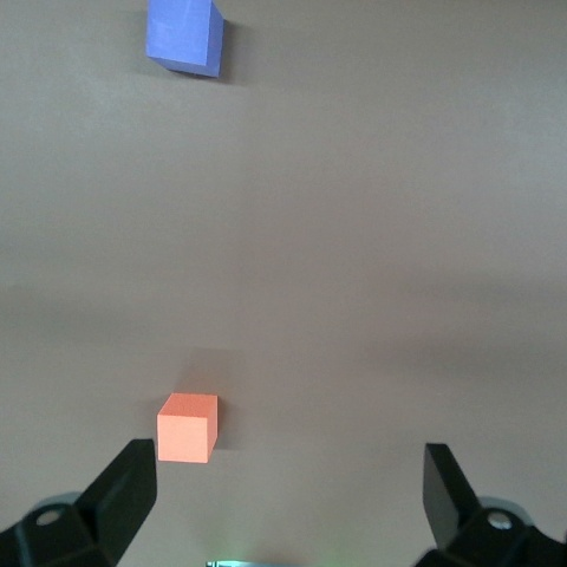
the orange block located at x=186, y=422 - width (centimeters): 7
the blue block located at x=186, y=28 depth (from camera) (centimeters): 44
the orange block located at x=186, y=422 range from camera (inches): 21
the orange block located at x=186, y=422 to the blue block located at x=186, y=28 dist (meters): 0.43
